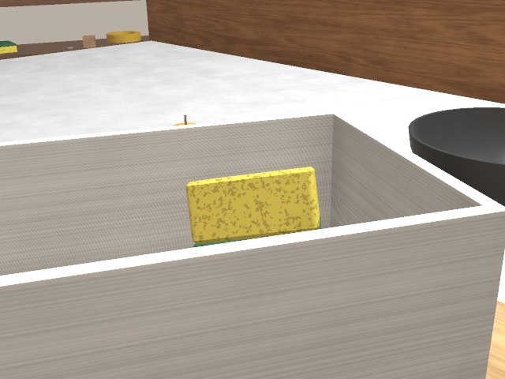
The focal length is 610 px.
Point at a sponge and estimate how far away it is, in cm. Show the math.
Position in the image: (252, 206)
Edge pixels: (189, 214), (317, 197)
Size in the image = sqrt((317 - 189)^2 + (214 - 197)^2) = 129 px
Actual size: about 6.6 cm
Depth = focal length * actual size / size in the image = 610 * 6.6 / 129 = 31.2 cm
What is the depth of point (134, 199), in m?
0.434
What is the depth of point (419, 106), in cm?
94.8
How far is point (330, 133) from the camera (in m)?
0.458
